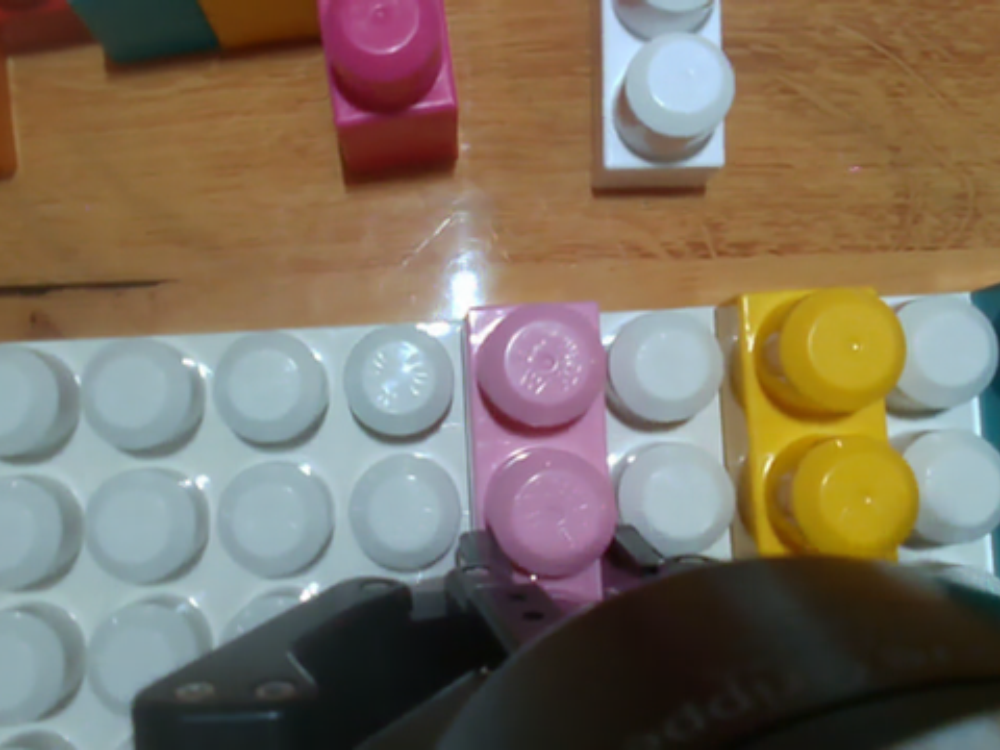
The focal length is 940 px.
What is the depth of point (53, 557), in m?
0.216
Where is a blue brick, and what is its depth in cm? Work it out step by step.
Pixel: (123, 32)
Edge pixels: (90, 31), (211, 31)
Size in the image = 211 - 90 = 121 px
True size ~ 3.2 cm
Distance = focal length * true size / size in the image = 940 * 3.2 / 121 = 24.9 cm
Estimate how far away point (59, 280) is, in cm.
26.7
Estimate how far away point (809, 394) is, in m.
0.204
